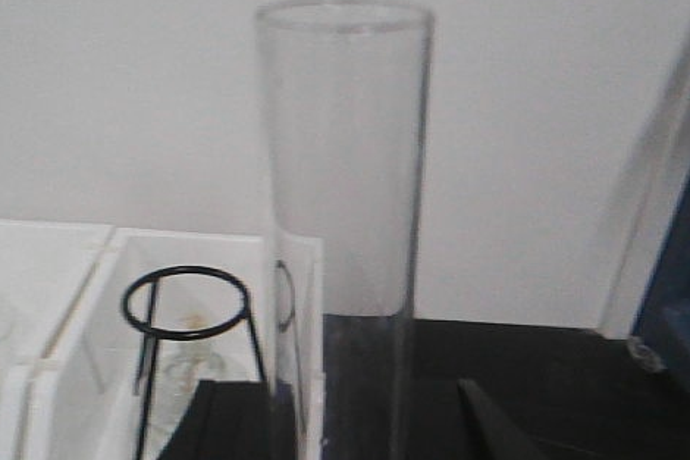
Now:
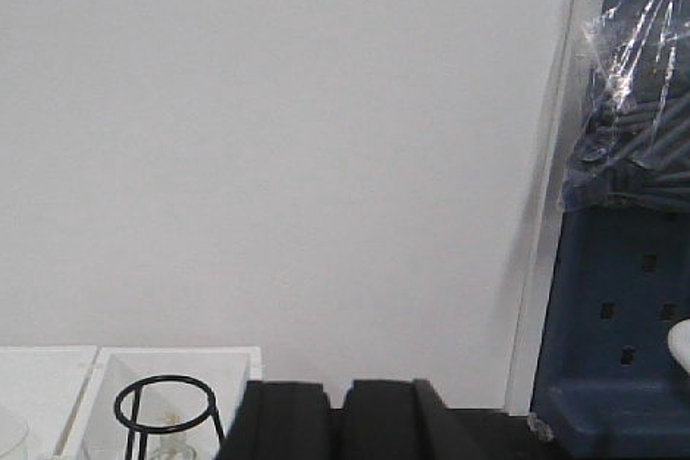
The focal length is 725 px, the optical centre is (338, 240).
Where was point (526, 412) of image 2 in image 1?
[626, 335]
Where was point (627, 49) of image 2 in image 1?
out of view
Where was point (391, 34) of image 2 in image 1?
out of view
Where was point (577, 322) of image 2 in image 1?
out of view
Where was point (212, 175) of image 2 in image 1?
[258, 12]
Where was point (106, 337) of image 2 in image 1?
[124, 214]
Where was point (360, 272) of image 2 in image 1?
[439, 152]
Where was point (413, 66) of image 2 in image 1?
out of view
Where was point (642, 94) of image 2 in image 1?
out of view
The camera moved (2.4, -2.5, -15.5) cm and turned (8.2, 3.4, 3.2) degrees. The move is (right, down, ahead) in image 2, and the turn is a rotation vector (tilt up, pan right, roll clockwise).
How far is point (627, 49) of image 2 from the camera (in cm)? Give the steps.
Match in image 1: out of view, so can't triangulate
Depth ≈ 67.2 cm
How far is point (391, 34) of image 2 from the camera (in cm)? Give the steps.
Match in image 1: out of view, so can't triangulate
Depth ≈ 69.9 cm
